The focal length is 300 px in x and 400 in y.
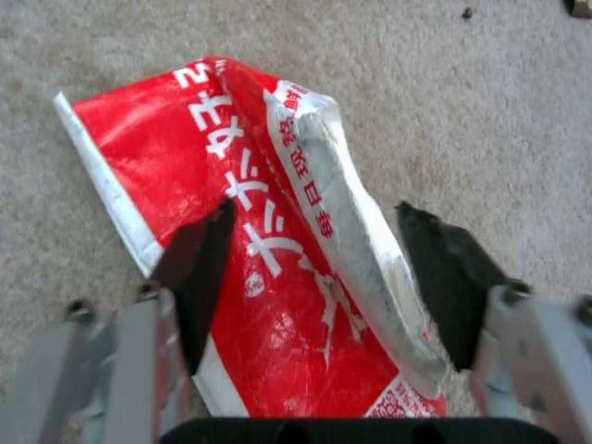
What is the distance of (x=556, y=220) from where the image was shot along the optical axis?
0.688ft

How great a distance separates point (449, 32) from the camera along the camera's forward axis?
7.57 inches

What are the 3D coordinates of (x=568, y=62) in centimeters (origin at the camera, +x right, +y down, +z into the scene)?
(22.7, -10.0, 25.0)

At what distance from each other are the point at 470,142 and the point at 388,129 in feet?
0.180

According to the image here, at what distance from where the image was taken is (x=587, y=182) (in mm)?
234

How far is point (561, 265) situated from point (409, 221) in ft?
0.532

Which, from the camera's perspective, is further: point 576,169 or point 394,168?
point 576,169

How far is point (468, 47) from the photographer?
19.8 cm

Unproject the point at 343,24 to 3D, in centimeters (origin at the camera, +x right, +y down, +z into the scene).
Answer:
(2.9, -9.1, 18.4)

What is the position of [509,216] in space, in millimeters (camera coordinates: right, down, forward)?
(135, -3, 189)

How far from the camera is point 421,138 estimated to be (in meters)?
0.174

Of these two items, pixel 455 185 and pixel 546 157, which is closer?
pixel 455 185

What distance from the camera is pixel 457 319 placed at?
0.092 metres

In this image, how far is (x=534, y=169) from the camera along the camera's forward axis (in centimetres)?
20.8

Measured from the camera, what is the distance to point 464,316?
9.0 cm

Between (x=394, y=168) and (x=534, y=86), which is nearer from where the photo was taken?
(x=394, y=168)

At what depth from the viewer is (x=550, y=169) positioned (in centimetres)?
21.6

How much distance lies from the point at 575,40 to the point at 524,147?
0.127 m

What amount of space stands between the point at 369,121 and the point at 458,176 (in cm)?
5.8

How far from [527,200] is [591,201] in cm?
8.0

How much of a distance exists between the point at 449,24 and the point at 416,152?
0.076m
